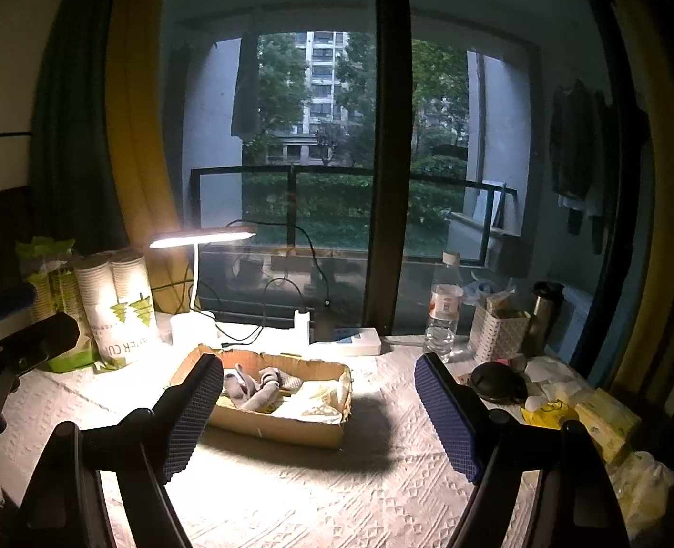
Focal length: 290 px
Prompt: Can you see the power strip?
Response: Yes.

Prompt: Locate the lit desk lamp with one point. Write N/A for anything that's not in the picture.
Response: [202, 240]

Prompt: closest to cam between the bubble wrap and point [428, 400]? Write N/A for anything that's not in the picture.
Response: N/A

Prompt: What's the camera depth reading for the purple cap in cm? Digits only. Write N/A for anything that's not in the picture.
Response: N/A

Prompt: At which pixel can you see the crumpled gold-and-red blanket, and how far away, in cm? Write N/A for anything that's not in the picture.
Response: N/A

